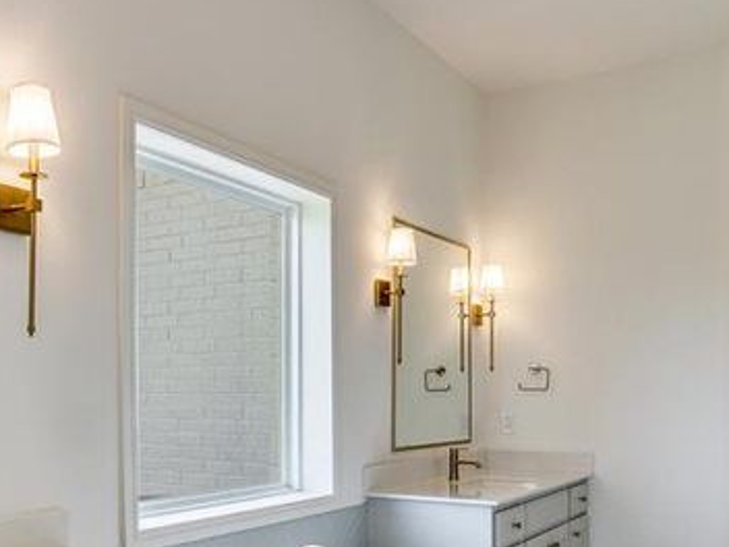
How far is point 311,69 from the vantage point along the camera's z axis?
343 cm

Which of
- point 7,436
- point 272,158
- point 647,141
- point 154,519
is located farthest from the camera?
point 647,141

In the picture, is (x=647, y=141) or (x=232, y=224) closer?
(x=232, y=224)

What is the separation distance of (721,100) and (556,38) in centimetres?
86

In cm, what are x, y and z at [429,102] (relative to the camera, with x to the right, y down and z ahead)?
(28, -80, 446)

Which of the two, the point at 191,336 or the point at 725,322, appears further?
the point at 725,322

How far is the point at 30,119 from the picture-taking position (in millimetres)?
1938

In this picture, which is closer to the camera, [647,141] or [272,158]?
[272,158]

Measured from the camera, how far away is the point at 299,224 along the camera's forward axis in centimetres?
350

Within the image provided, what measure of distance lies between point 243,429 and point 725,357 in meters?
2.46

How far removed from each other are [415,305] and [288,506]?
1365 millimetres

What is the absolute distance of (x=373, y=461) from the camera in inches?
145

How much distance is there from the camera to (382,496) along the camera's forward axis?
3.60 meters

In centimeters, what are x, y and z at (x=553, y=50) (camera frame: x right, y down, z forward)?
(87, -105, 463)

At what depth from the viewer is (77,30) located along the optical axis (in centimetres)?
229

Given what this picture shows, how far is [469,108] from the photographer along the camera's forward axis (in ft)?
16.3

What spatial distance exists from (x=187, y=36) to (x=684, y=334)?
297 cm

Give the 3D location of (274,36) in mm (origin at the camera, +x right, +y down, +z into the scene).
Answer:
(-336, -821, 3195)

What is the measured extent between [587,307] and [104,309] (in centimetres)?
313

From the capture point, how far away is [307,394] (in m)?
3.40

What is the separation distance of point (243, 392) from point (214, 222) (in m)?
0.66

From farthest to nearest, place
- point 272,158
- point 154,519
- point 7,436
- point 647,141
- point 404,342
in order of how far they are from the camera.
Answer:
point 647,141
point 404,342
point 272,158
point 154,519
point 7,436

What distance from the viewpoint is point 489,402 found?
4.94 m
